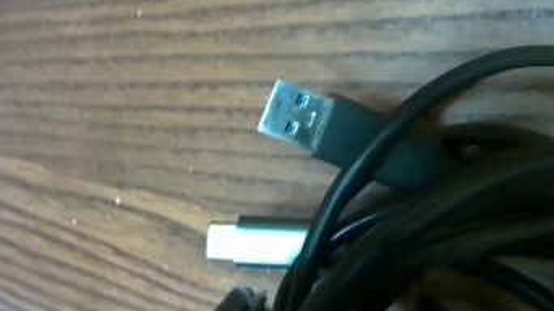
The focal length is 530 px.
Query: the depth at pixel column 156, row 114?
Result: 0.165m
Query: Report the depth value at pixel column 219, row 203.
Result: 0.156m
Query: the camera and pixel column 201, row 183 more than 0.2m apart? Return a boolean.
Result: False
